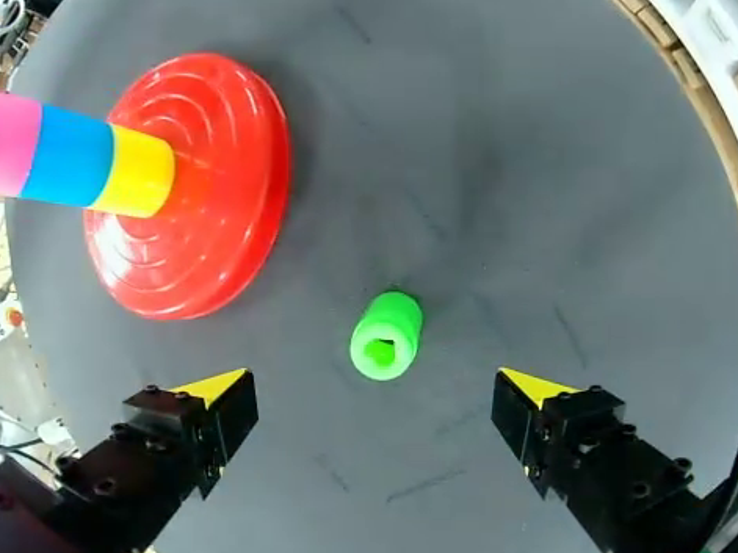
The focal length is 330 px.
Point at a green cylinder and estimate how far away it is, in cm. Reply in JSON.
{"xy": [389, 331], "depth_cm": 11.5}
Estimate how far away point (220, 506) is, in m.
0.185
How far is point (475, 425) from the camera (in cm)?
16.3
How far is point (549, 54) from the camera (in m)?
0.150
